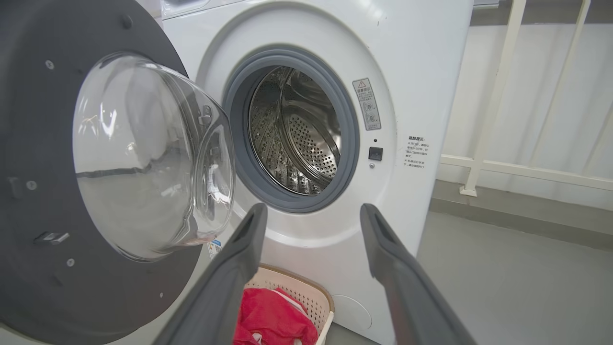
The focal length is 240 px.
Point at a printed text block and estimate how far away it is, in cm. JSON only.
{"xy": [416, 145], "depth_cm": 34.2}
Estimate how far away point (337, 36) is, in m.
0.358
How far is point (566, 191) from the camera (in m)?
0.966
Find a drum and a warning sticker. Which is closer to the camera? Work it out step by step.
Drum: at (297, 139), depth: about 83.3 cm
Warning sticker: at (367, 104), depth: about 37.4 cm
Compare the depths: 37.4 < 83.3
Closer: warning sticker
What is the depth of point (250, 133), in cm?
61.1
